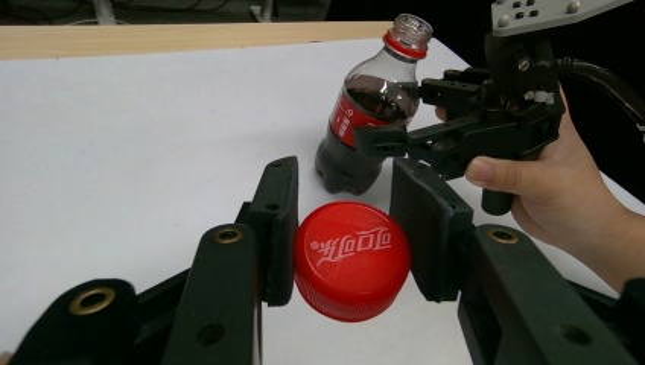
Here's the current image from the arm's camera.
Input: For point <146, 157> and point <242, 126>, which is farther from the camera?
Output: It would be point <242, 126>.
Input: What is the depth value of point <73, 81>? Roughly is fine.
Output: Estimated at 31 cm.
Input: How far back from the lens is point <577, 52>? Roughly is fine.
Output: 73 cm or so.
